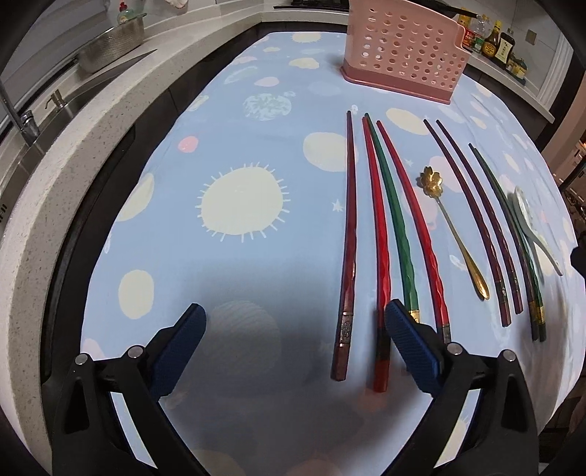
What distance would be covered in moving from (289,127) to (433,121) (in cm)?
19.0

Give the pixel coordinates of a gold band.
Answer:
[415, 315]

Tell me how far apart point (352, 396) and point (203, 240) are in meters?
0.136

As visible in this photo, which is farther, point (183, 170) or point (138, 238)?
point (183, 170)

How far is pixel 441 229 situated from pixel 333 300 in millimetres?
104

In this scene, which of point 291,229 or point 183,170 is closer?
point 291,229

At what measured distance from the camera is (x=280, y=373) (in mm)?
109

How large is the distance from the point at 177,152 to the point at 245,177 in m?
0.081

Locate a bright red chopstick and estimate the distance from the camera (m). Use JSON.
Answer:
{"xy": [383, 264], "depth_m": 0.135}

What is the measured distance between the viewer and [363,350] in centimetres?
11.4

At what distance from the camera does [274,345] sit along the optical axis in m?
0.116

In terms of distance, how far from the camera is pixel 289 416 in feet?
0.316

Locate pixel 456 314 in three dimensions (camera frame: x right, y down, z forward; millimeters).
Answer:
(113, 53, 119)

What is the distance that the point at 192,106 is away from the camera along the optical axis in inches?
8.61

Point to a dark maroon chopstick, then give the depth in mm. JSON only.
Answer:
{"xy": [348, 242], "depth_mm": 143}

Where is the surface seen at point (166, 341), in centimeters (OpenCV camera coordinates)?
(-5.1, 4.2, 7.4)

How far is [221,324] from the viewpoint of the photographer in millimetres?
121

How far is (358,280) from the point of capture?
0.133 meters

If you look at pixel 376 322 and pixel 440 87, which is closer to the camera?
pixel 376 322

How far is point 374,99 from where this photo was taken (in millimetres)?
229
